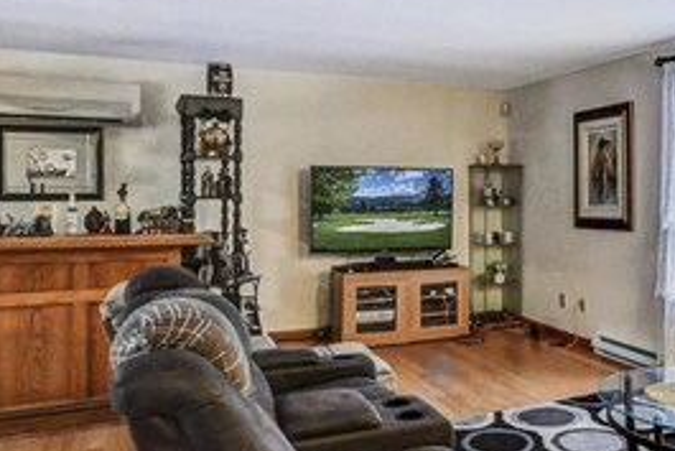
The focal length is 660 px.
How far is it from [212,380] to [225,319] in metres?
0.86

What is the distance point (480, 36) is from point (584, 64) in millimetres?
1313

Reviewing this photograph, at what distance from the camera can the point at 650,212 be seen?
14.3 ft

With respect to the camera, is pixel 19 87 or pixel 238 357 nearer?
pixel 238 357

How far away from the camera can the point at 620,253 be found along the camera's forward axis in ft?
15.4

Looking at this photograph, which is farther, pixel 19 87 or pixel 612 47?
pixel 19 87

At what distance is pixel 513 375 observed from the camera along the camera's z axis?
449cm

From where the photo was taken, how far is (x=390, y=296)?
18.5ft

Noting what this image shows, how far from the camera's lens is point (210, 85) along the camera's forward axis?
5456mm

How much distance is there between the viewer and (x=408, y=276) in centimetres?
565

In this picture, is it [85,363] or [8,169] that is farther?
[8,169]

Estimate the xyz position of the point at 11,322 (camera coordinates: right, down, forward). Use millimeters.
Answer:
(-1636, 508, 3972)

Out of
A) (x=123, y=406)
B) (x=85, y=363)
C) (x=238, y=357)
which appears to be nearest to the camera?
(x=123, y=406)

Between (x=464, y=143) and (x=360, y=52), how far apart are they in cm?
182

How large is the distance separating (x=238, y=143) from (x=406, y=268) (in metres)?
1.74

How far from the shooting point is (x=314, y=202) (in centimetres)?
571

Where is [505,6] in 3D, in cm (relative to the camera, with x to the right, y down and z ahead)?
(92, -117, 341)

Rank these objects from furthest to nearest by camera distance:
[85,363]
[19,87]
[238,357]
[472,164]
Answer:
[472,164] → [19,87] → [85,363] → [238,357]

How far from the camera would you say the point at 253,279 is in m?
5.13

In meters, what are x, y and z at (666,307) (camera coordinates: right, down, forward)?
(2.18, 0.54, 4.01)

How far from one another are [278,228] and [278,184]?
1.20 ft

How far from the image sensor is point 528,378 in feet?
14.4

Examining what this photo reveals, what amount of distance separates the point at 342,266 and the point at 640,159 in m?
2.69
